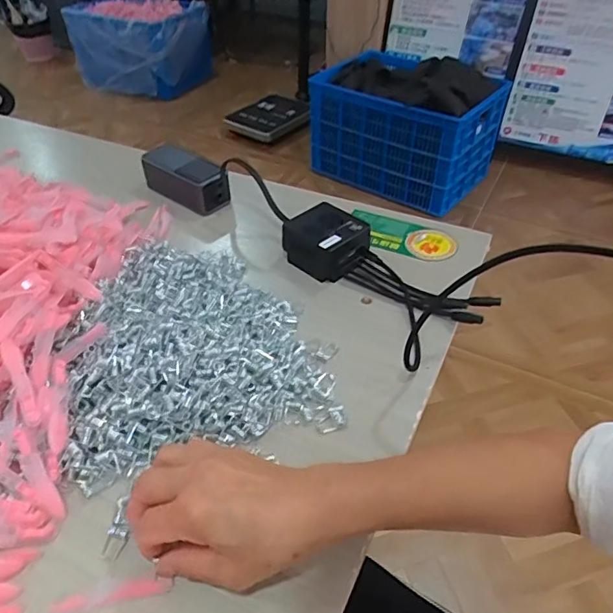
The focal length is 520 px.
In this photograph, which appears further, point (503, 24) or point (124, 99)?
point (124, 99)

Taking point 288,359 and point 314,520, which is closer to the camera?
point 314,520

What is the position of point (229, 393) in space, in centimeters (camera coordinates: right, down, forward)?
(-6.5, 7.4, 43.8)

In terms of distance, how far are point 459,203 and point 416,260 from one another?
158.8 cm

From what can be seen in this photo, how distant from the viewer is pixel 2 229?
49.2 centimetres

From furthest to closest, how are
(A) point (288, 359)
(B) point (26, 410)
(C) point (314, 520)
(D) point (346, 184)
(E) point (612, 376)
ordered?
(D) point (346, 184), (E) point (612, 376), (A) point (288, 359), (B) point (26, 410), (C) point (314, 520)

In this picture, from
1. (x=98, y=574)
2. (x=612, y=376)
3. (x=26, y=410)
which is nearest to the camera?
(x=98, y=574)

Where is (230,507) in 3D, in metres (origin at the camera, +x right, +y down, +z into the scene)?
(-0.045, 0.119, 0.305)

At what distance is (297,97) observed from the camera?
2258 mm

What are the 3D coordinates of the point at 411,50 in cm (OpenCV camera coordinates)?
(40.3, -98.6, 198.6)

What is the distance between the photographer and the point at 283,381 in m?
0.462

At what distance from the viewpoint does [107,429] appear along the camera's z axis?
40.9 centimetres

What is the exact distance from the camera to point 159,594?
344 millimetres

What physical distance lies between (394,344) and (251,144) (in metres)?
1.906

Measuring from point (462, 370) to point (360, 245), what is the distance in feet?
2.924

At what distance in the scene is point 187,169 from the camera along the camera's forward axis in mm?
662

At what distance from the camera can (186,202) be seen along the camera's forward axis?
0.684 metres

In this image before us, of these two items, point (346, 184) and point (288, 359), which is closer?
point (288, 359)

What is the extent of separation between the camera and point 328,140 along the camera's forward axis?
77.28 inches

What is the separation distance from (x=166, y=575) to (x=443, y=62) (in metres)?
2.158

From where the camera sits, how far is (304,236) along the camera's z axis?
57.3 cm

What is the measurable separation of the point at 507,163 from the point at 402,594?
1.927 meters

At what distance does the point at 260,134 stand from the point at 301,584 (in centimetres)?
204.6
